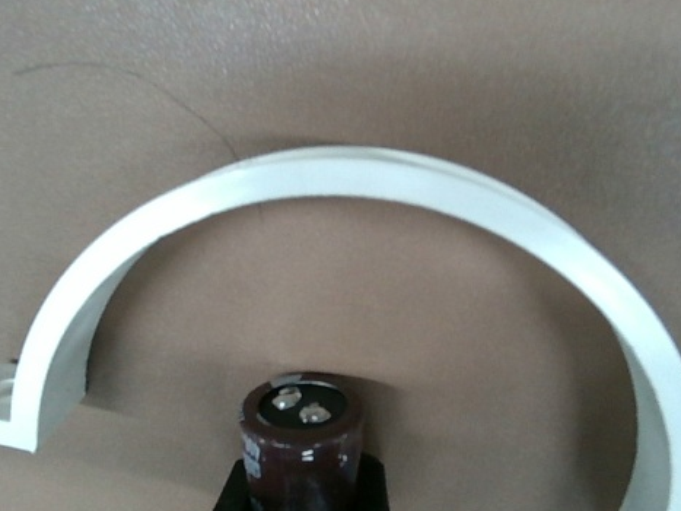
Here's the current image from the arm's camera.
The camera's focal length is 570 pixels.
Input: In this picture, how far from the camera is the spot at (578, 358)?
Output: ~13.5 centimeters
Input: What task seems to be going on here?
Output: Gripping or handling a capacitor
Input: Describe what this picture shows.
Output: A dark brown cylindrical capacitor with two metal terminals sits at the black gripper at the bottom edge, in front of a white curved arch-shaped piece on a plain brown surface.
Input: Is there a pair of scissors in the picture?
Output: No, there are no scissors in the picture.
